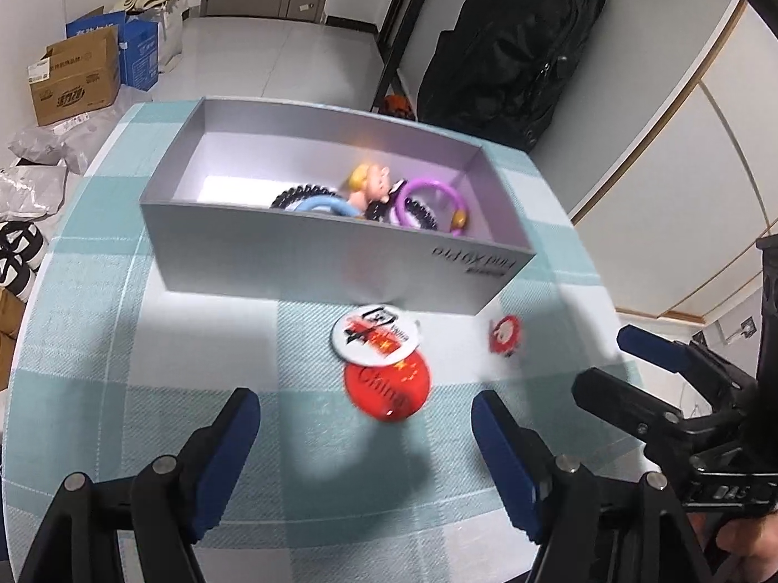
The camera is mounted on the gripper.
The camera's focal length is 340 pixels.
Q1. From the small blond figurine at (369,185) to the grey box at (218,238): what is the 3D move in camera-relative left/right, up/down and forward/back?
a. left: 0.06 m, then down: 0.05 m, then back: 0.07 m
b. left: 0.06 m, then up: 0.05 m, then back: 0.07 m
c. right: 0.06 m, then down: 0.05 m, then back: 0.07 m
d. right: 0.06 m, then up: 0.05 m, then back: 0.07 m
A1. a

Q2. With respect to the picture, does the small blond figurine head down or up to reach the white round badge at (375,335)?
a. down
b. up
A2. a

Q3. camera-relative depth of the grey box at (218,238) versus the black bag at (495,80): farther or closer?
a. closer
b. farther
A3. a

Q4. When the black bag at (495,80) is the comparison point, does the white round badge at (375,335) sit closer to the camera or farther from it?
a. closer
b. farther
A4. a

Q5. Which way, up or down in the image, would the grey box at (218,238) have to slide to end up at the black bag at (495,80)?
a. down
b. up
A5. b

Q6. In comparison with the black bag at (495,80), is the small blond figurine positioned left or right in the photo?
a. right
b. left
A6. b

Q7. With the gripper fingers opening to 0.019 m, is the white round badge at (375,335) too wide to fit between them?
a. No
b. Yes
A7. b

